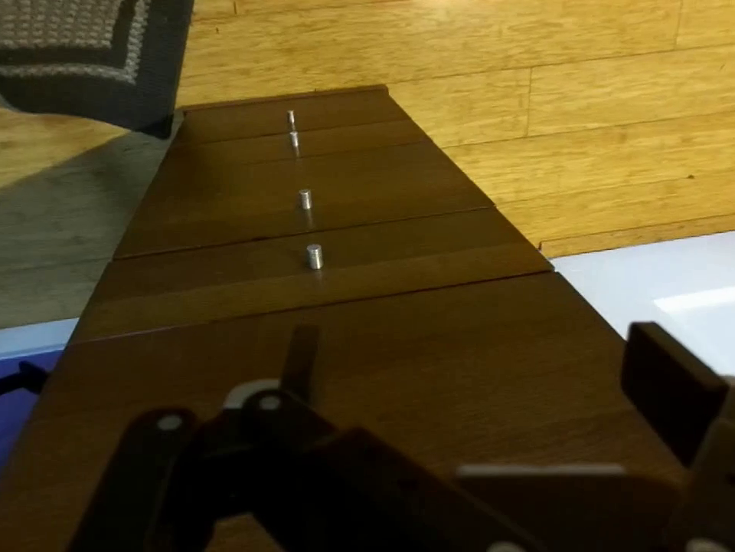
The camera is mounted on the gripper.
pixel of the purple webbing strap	no purple webbing strap in this image
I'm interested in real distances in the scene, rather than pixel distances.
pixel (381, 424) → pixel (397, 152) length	463 mm
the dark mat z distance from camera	894 mm
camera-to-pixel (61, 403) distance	327 mm
